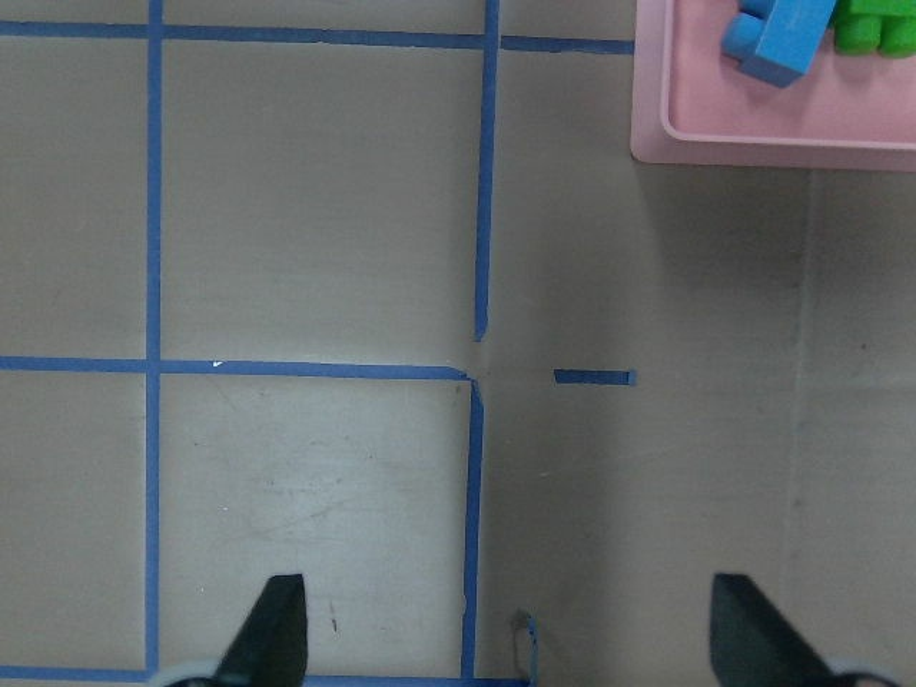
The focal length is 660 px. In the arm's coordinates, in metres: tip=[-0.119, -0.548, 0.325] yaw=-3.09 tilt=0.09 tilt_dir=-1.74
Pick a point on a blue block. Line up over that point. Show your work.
Blue block: pixel (775, 36)
Where the gripper would land: (473, 413)
Error right in the image ≈ 0.205 m
Error up in the image ≈ 0.254 m
Image right, in the arm's axes = (cos(yaw), sin(yaw)) = (cos(-3.09), sin(-3.09)) = (-0.999, -0.052)
Image up, in the arm's axes = (-sin(yaw), cos(yaw)) = (0.052, -0.999)
Move = error right × image right + error up × image up = 0.205 × (-0.999, -0.052) + 0.254 × (0.052, -0.999) = (-0.192, -0.264) m
Target = tip + move = (-0.119, -0.548) + (-0.192, -0.264) = (-0.311, -0.812) m
Distance to move = √((-0.192)² + (-0.264)²) = 0.326 m
Lined up already (within 0.02 m)? 0.326 ≥ 0.02, so no
